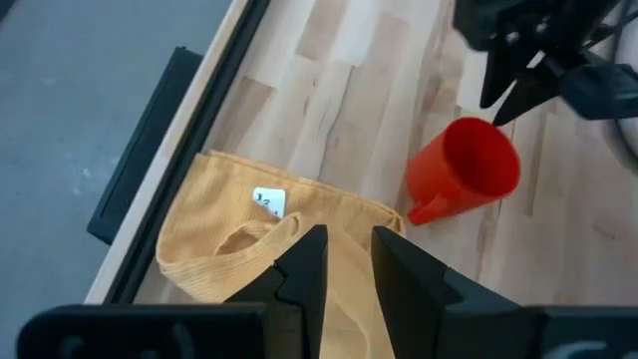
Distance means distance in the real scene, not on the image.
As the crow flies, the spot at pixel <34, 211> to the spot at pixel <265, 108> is 1.37 m.
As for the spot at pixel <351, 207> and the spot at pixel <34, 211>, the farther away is the spot at pixel <34, 211>.
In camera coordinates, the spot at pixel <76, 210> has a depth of 1.27 m.
